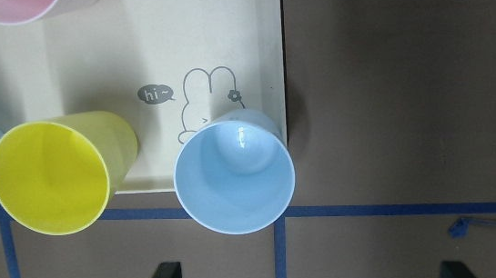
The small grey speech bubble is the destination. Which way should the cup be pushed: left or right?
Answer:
right
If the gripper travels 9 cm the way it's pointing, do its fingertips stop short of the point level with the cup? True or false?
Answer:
true
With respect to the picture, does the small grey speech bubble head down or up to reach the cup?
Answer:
down
